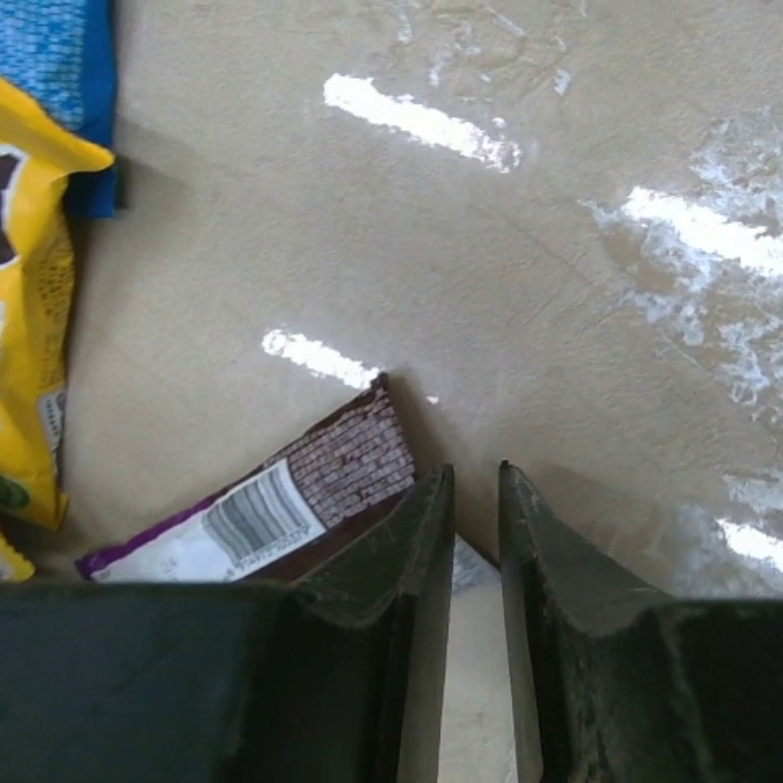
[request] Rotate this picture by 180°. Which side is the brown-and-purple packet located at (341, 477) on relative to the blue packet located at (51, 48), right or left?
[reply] Left.
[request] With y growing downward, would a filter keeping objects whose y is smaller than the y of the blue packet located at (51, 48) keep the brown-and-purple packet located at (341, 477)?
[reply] No.
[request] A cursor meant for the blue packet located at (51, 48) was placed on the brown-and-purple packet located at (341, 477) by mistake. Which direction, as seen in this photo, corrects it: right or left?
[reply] Left.
